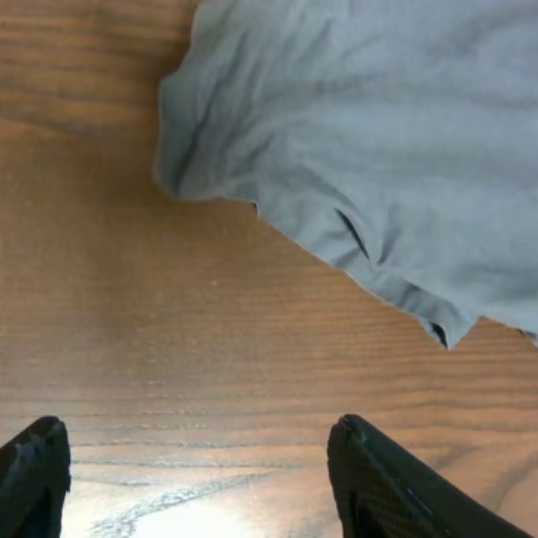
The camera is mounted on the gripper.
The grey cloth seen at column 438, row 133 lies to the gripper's right.
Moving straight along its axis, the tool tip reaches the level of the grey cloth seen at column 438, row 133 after 208 millimeters.
